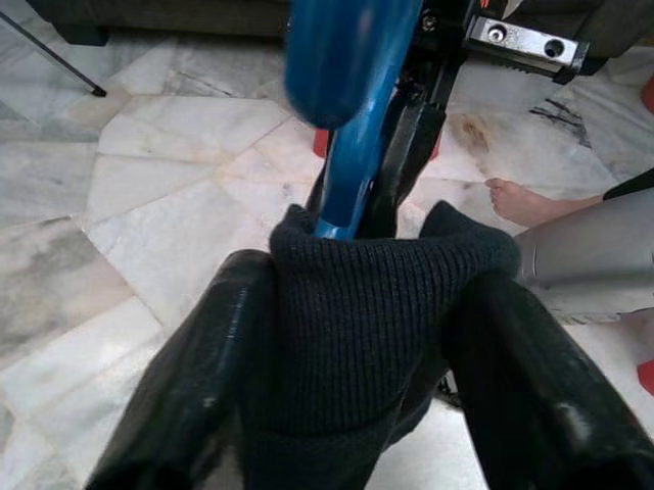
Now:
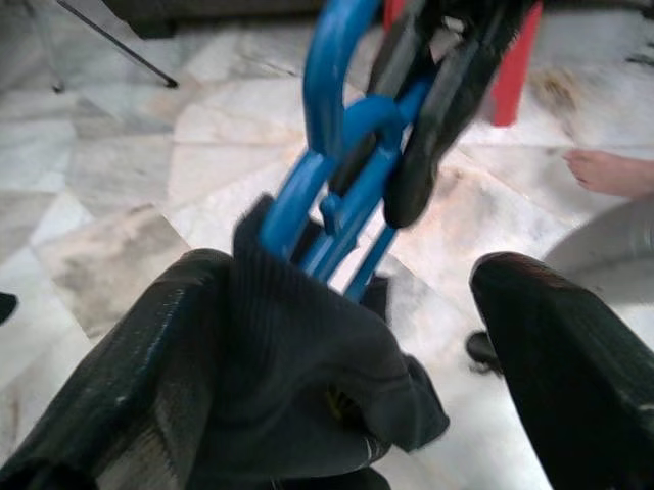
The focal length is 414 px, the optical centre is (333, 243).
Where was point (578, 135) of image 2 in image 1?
[491, 172]
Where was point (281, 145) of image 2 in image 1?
[213, 164]
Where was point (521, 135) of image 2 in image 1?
[442, 169]
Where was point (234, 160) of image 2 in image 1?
[163, 176]
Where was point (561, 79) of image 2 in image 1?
[477, 122]
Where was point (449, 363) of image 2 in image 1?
hidden
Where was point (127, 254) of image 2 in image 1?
[35, 269]
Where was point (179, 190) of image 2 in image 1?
[101, 203]
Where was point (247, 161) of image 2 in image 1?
[177, 178]
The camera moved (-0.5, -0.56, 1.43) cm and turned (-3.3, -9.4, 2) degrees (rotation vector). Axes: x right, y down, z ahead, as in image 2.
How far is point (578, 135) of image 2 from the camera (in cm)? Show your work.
Match in image 1: (491, 172)
Lens distortion: small
With the camera's turn undone = (491, 172) rotated by (3.3, 9.4, -2) degrees = (574, 133)
Parallax in x = 574 - 578 = -4 px, too small to triangulate
Depth by eye ≈ 100.7 cm
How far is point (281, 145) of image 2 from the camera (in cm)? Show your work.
Match in image 1: (213, 164)
Lens distortion: small
With the camera's turn undone = (213, 164) rotated by (3.3, 9.4, -2) degrees = (280, 145)
Parallax in x = 280 - 281 = -1 px, too small to triangulate
Depth by eye ≈ 109.7 cm
